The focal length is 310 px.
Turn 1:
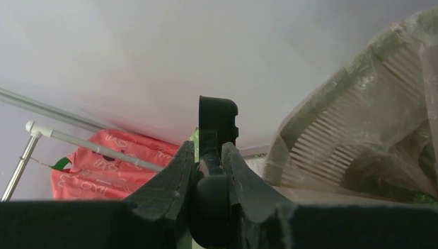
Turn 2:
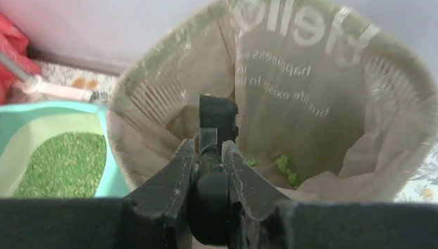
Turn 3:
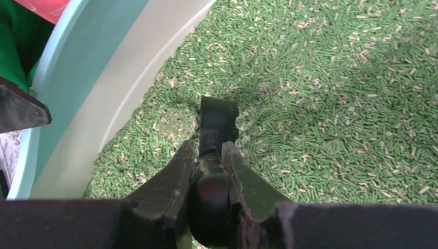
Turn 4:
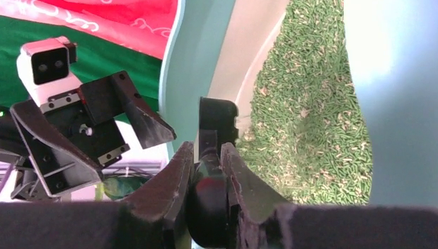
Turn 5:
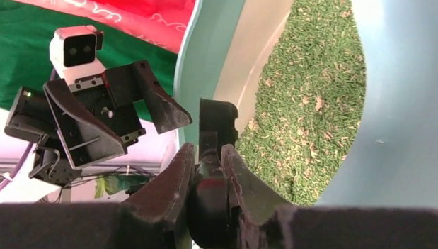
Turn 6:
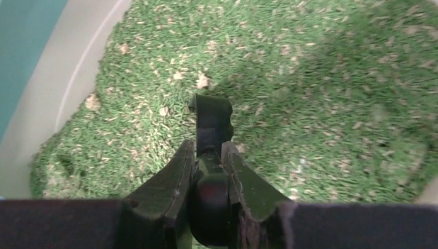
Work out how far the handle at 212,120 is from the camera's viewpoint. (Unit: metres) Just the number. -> 0.201
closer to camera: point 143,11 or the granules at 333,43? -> granules at 333,43
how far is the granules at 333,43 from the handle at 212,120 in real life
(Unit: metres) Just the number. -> 0.123
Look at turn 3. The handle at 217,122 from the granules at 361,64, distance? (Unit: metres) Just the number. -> 0.127
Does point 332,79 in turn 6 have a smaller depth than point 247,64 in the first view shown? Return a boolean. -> true
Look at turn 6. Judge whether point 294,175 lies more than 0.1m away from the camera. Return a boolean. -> true
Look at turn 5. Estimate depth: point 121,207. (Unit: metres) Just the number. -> 0.041
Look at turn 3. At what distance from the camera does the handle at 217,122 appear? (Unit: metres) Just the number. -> 0.202
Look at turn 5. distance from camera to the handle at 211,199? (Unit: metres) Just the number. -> 0.106
